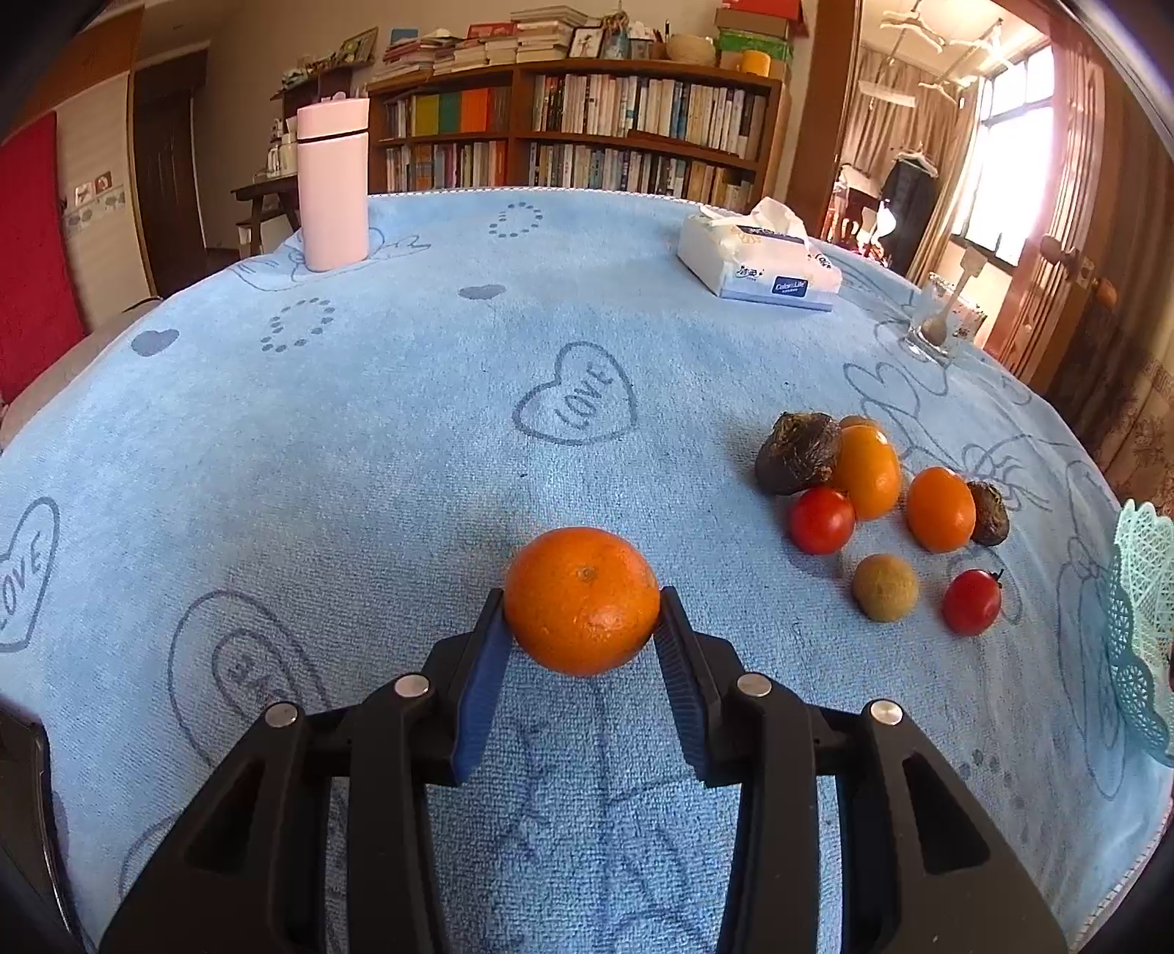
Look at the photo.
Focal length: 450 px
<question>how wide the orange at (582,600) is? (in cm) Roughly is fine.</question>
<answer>I'd say 4 centimetres.</answer>
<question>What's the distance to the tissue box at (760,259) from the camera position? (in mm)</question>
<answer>Estimated at 297 millimetres.</answer>
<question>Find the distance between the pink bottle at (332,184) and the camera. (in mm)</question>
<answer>Estimated at 269 millimetres.</answer>
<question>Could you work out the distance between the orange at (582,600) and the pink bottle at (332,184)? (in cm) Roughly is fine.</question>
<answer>Estimated: 38 centimetres.</answer>
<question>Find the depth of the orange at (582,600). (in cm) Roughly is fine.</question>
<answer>Somewhere near 10 centimetres.</answer>
